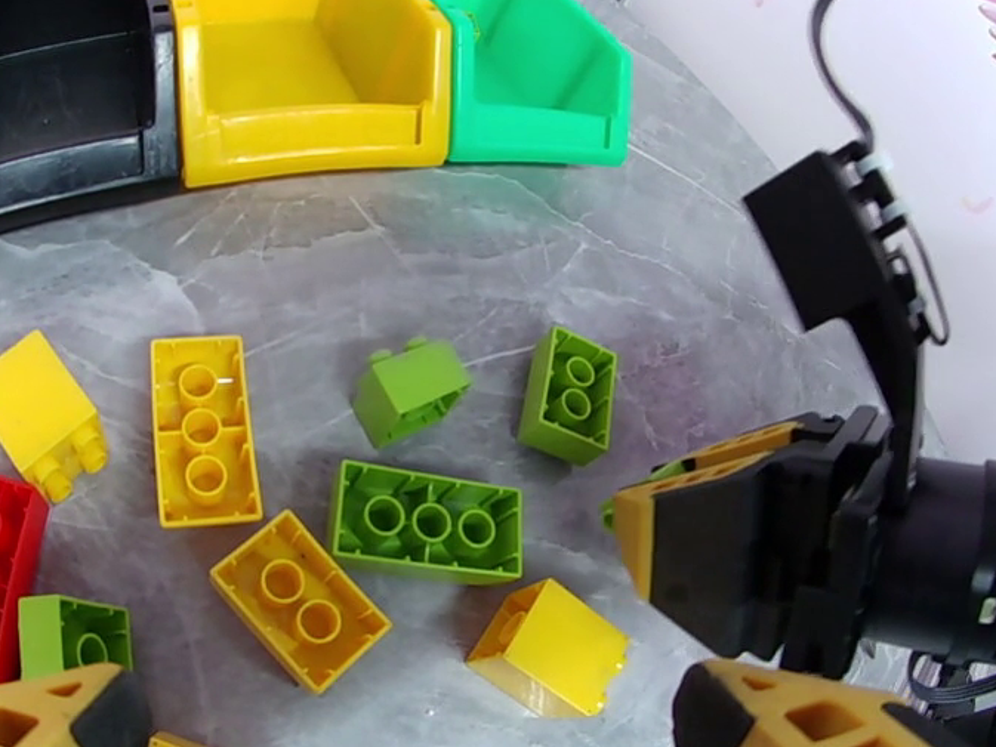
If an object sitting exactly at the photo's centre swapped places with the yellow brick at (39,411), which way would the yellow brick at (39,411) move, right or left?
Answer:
right
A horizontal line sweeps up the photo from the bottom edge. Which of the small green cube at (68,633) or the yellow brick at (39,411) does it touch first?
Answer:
the small green cube
